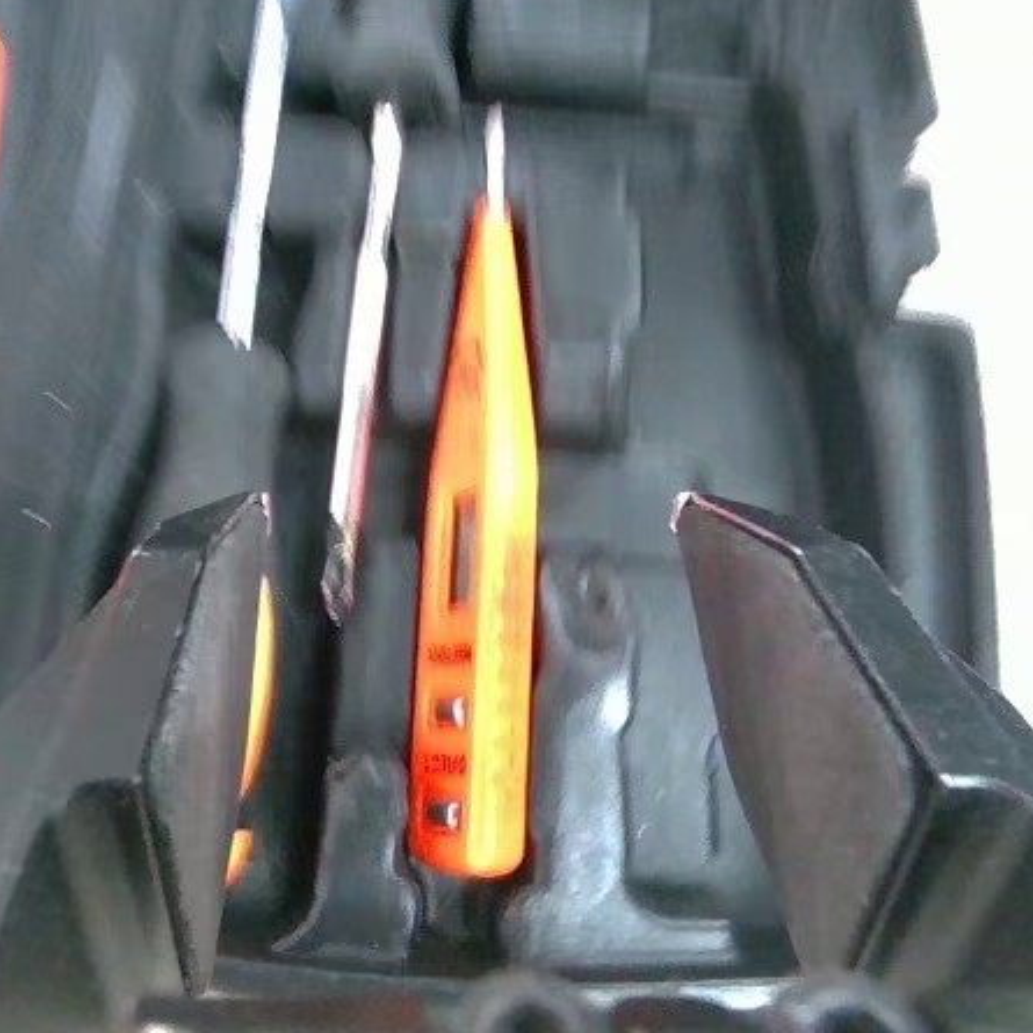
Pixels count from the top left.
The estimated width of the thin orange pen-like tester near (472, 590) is 2 cm.
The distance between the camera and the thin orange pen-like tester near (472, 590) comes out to 13 cm.
